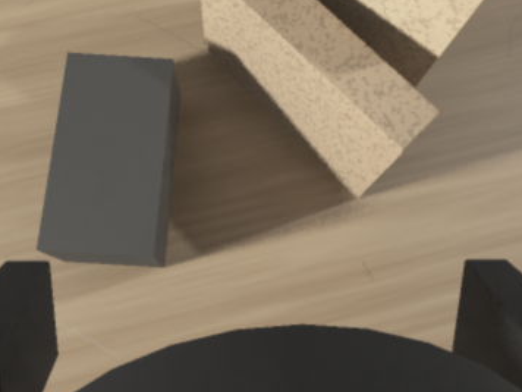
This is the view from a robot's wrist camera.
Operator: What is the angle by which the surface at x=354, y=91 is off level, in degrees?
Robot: 1
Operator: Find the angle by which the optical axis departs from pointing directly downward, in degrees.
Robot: 13
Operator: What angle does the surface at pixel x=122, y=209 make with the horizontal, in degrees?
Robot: 0
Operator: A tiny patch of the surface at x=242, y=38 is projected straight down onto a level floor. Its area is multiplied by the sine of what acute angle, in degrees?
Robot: 0
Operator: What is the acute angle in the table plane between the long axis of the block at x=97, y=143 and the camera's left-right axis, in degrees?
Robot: 87
